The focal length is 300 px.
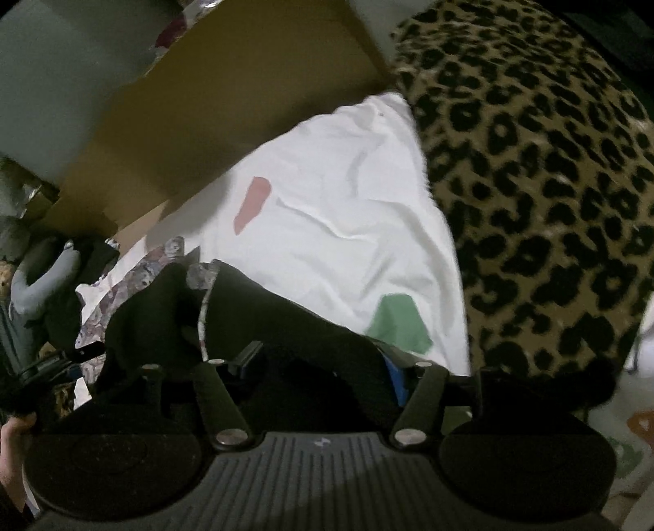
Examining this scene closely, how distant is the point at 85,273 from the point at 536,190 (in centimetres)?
85.4

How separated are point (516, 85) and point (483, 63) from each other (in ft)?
0.11

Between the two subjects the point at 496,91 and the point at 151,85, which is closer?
the point at 496,91

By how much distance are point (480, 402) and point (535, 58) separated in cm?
23.4

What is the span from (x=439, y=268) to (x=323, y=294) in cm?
10.1

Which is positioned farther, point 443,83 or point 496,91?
point 443,83

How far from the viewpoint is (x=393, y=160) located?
0.26 metres

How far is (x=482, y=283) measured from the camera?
0.16 m

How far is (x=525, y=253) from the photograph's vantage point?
0.14 meters

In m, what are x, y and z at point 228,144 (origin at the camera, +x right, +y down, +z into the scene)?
(-0.150, -0.206, 0.425)

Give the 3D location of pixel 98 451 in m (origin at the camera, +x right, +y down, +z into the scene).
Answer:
(-0.046, 0.036, 0.041)

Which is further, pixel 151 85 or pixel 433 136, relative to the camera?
pixel 151 85

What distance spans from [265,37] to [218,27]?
55 mm

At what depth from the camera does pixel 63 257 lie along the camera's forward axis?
0.59 meters

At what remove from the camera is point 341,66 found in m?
0.29

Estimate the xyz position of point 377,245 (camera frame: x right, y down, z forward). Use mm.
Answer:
(42, -26, 242)

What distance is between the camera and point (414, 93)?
0.604 ft

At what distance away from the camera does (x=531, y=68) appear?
5.25 inches

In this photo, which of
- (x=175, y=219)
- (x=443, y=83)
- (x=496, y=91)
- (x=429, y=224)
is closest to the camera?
(x=496, y=91)

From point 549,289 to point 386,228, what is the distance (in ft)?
0.46

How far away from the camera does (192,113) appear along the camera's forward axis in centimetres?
36.0

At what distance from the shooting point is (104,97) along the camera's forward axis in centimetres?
36.1

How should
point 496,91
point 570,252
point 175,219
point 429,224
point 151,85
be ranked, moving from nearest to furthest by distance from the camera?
point 570,252 → point 496,91 → point 429,224 → point 151,85 → point 175,219
